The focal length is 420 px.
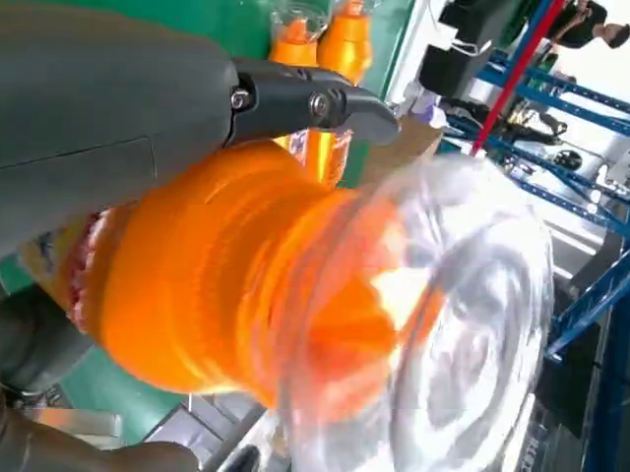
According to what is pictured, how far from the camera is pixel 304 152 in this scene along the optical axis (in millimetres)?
539

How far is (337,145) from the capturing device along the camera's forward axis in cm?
61.8

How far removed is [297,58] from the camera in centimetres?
44.1

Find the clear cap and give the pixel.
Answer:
(439, 324)

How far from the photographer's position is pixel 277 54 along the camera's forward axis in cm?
44.6

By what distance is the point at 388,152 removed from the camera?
3.121 ft

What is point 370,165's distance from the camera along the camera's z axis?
3.169 feet
